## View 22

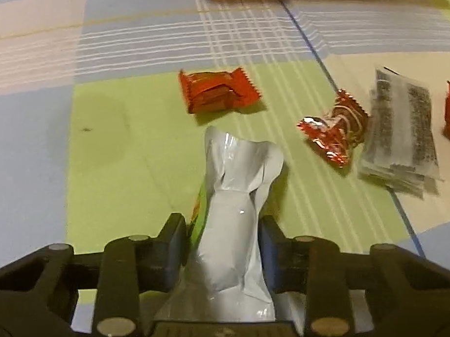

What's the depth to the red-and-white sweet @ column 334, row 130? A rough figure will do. 20 centimetres
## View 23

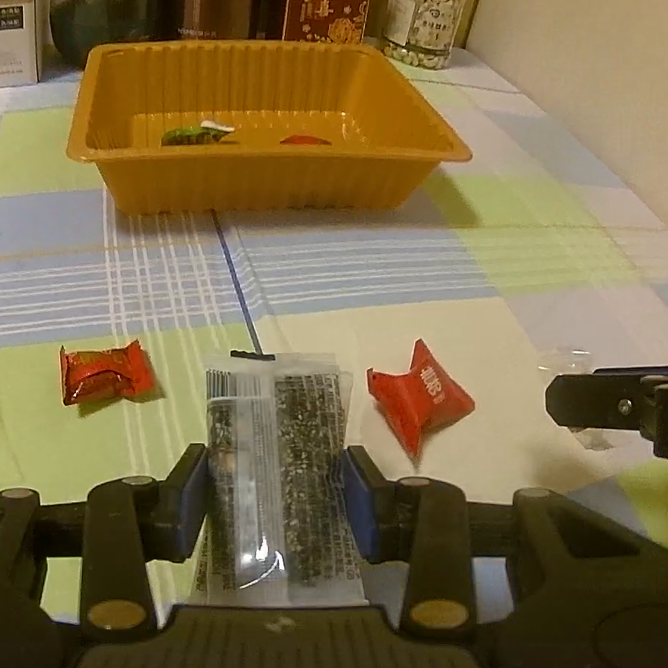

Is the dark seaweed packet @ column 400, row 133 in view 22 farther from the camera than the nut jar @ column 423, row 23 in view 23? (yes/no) No
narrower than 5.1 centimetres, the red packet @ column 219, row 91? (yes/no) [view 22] Yes
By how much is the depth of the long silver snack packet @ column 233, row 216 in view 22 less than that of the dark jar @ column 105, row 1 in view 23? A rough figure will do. 34 centimetres
